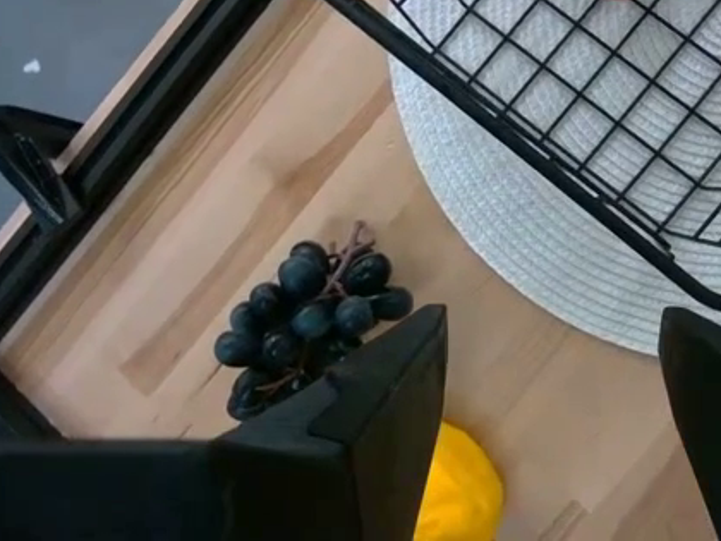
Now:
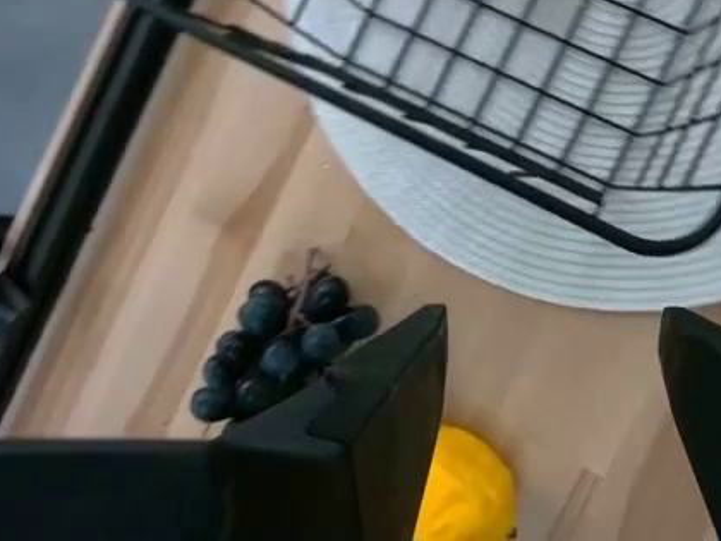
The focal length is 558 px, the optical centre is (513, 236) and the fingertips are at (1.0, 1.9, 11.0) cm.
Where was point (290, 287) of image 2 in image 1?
[332, 254]
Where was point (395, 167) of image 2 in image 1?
[459, 162]
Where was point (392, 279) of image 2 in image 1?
[429, 268]
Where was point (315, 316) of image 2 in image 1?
[352, 288]
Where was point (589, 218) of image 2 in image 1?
[662, 258]
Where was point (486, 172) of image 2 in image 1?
[566, 186]
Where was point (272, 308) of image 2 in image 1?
[313, 270]
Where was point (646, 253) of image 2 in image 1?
[712, 306]
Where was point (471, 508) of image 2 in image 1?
[461, 511]
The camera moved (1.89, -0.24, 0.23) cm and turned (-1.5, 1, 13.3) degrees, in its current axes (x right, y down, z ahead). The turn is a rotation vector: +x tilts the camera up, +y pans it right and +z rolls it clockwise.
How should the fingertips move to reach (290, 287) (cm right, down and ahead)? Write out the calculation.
Same point in image 1: (332, 254)
Lens distortion: small
Corrected for the turn = (332, 254) rotated by (1.5, -1, -13.3) degrees = (329, 282)
Parallax in x = 329 - 290 = 39 px
Pixels from centre = 329 - 513 = -184 px
Depth = (focal length * move right - pixels from centre * move ahead) / parallax = (558 * 1.89 - (-184) * 0.23) / 39 = (1054.62 - (-42.32)) / 39 = 1096.94 / 39 = 28.1 cm
Right of the camera = (x - centre x) * depth / focal length = (290 - 513) * 28.1 / 558 = -11.2 cm
Down from the camera = (y - centre y) * depth / focal length = (287 - 236) * 28.1 / 558 = 2.6 cm
Offset = (right, down, depth) - fingertips = (-11.2, 2.6, 28.1) - (1.0, 1.9, 11.0) = (-12.2, 0.7, 17.1) cm
If I closed now, would that point be between the fingertips? no
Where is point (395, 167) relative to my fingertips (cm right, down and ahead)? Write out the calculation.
Same point in image 1: (459, 162)
Lens distortion: small
Corrected for the turn = (459, 162) rotated by (1.5, -1, -13.3) degrees = (432, 163)
Parallax in x = 432 - 395 = 37 px
Pixels from centre = 432 - 513 = -81 px
Depth = (focal length * move right - pixels from centre * move ahead) / parallax = (558 * 1.89 - (-81) * 0.23) / 37 = (1054.62 - (-18.63)) / 37 = 1073.25 / 37 = 29.0 cm
Right of the camera = (x - centre x) * depth / focal length = (395 - 513) * 29.0 / 558 = -6.1 cm
Down from the camera = (y - centre y) * depth / focal length = (167 - 236) * 29.0 / 558 = -3.6 cm
Offset = (right, down, depth) - fingertips = (-6.1, -3.6, 29.0) - (1.0, 1.9, 11.0) = (-7.1, -5.5, 18.0) cm
If I closed now, would that point be between the fingertips? no
